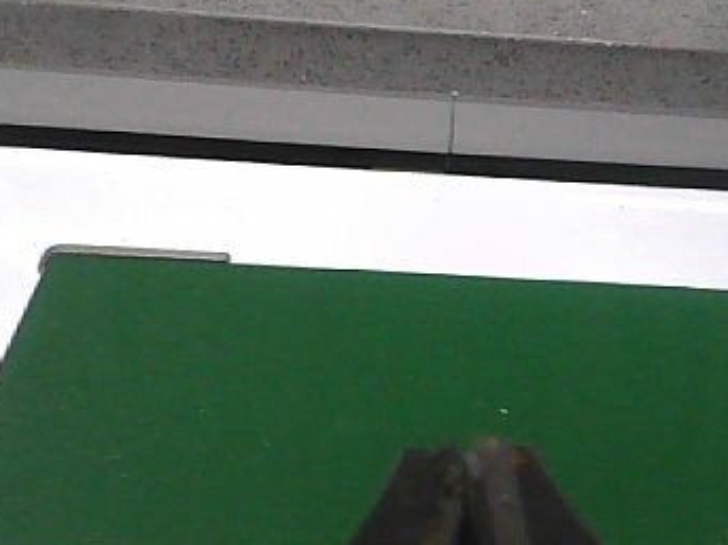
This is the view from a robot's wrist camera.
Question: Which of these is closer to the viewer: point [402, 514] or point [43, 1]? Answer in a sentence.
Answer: Between point [402, 514] and point [43, 1], the one that comes first in depth is point [402, 514].

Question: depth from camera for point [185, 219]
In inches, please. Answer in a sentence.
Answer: From where the picture was taken, point [185, 219] is about 23.0 inches away.

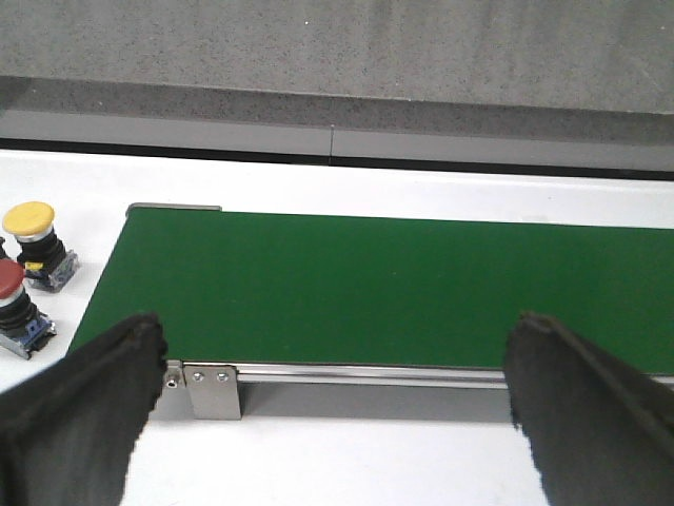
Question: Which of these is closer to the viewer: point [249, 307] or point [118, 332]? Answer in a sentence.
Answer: Between point [249, 307] and point [118, 332], the one that comes first in depth is point [118, 332].

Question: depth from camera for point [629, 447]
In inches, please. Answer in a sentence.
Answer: From where the picture was taken, point [629, 447] is about 2.8 inches away.

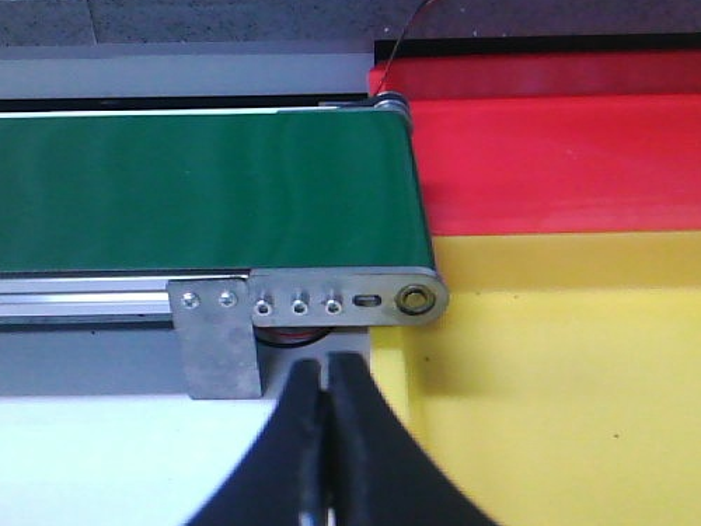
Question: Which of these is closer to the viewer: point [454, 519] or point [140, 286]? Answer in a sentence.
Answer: Between point [454, 519] and point [140, 286], the one that comes first in depth is point [454, 519].

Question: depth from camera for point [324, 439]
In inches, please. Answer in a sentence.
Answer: From where the picture was taken, point [324, 439] is about 3.6 inches away.

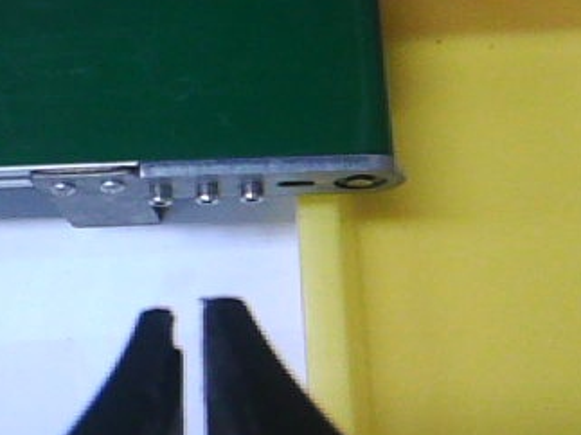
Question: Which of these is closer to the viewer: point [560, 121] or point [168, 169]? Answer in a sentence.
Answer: Between point [560, 121] and point [168, 169], the one that comes first in depth is point [168, 169].

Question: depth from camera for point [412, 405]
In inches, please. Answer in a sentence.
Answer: From where the picture was taken, point [412, 405] is about 12.5 inches away.

